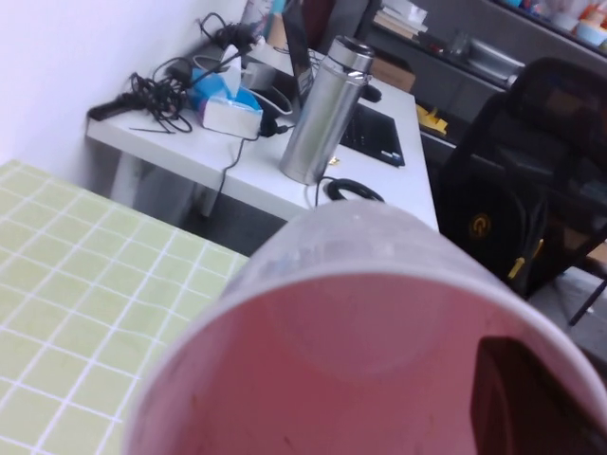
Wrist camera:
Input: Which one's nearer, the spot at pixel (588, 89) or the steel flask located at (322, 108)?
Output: The steel flask located at (322, 108).
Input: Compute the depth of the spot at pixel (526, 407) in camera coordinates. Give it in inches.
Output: 3.4in.
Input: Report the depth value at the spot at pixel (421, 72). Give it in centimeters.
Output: 250.3cm.
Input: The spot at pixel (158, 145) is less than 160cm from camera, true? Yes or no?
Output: Yes.
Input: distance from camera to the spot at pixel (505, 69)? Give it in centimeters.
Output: 243.5cm.
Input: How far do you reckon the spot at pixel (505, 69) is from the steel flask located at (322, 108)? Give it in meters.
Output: 1.833m.
